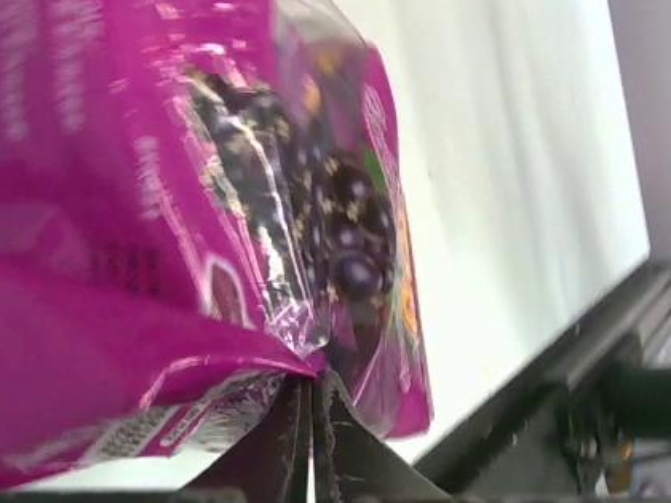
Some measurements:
1. Do you think point (250,59) or point (218,273) is closer to the camera? Return JSON.
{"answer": "point (218,273)"}
2. What's the camera's distance to point (171,194)? [cm] Return JSON.
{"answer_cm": 11.4}
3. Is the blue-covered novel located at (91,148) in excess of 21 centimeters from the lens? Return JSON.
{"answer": null}
